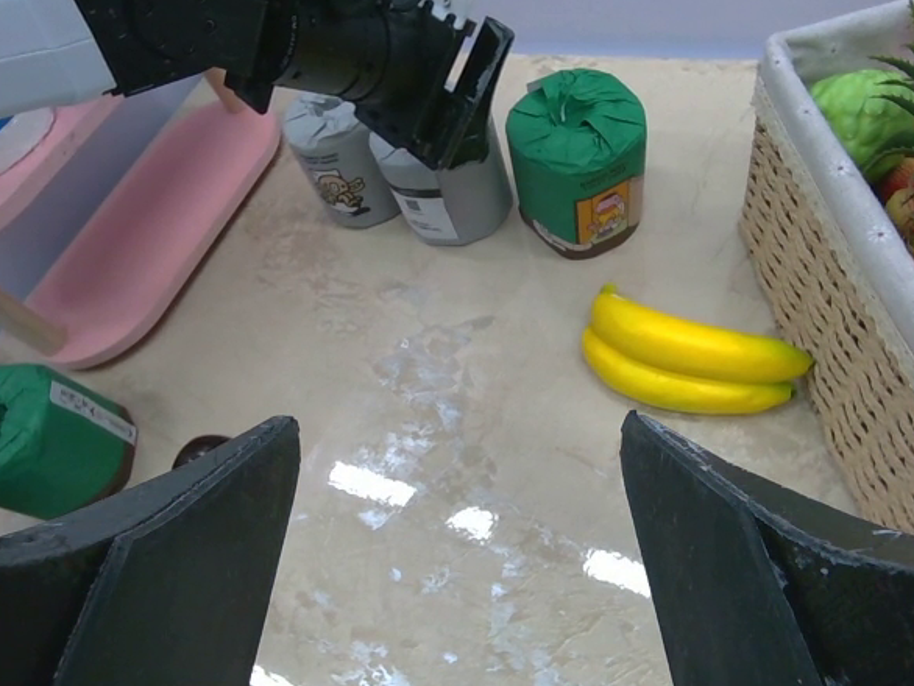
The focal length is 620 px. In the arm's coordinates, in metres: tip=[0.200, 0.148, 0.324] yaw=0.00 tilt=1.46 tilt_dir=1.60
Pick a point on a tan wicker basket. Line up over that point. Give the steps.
Tan wicker basket: pixel (878, 403)
Spot straight below the gripper: (581, 633)
Error right in the picture ~ 0.185 m
Error up in the picture ~ 0.096 m
Picture right, in the arm's axes = (cos(yaw), sin(yaw)) = (cos(0.00), sin(0.00)) = (1.000, 0.000)
Picture up, in the arm's axes = (-sin(yaw), cos(yaw)) = (0.000, 1.000)
Move = error right * picture right + error up * picture up = 0.185 * (1.000, 0.000) + 0.096 * (0.000, 1.000) = (0.185, 0.096) m
Goal = tip + move = (0.200, 0.148) + (0.185, 0.096) = (0.385, 0.244) m
Length of the move = sqrt(0.185**2 + 0.096**2) = 0.208 m
Already lined up (within 0.02 m)? 0.208 >= 0.02, so no
